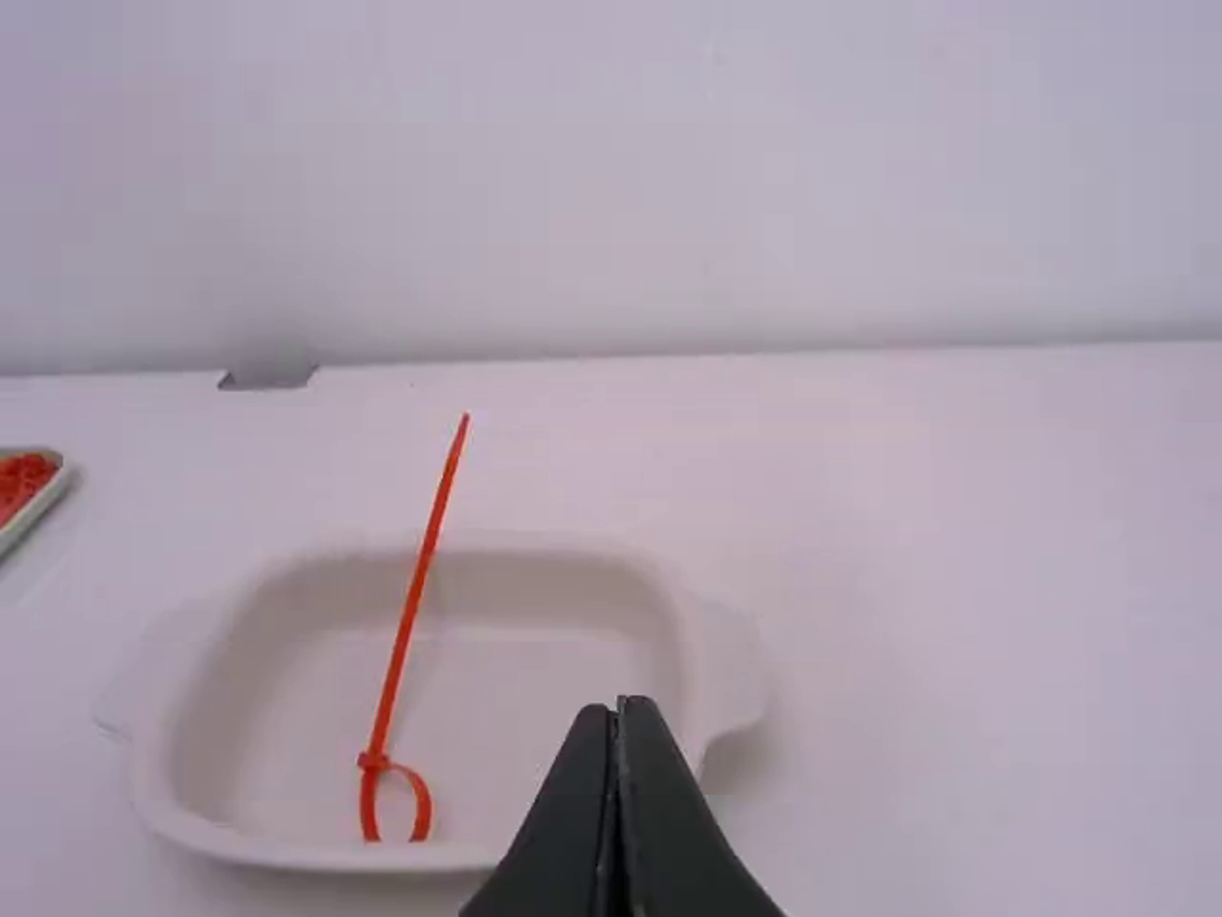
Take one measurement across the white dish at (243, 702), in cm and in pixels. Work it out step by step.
Physical size: about 22.2 cm
Edge pixels: (131, 748), (759, 662)
Size in the image = sqrt((759 - 131)^2 + (748 - 662)^2) = 634 px
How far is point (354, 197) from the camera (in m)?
0.514
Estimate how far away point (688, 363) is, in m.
0.554
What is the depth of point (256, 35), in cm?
45.9
